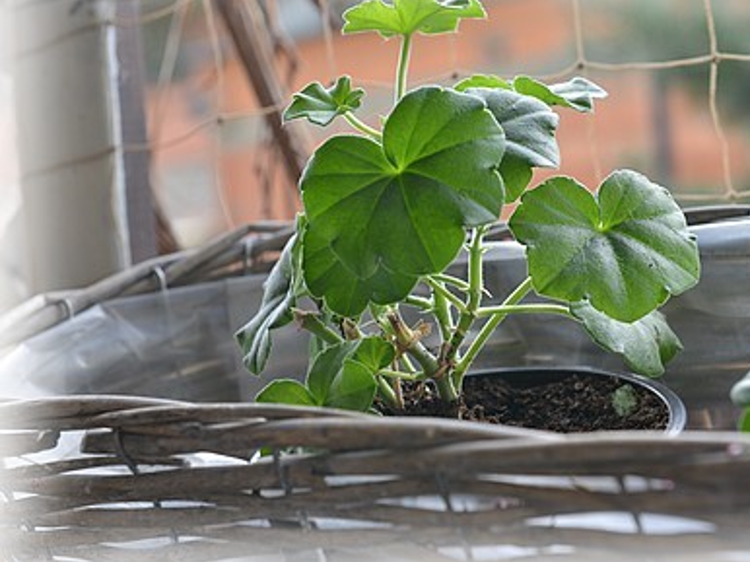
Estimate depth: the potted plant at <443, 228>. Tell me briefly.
About 607 mm.
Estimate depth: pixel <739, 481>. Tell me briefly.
Maybe 509 mm.
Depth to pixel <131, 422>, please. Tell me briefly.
584 mm or so.
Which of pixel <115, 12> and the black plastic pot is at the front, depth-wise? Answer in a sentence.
It looks like the black plastic pot is nearer.
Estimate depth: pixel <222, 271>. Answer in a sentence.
It's about 850 mm away.
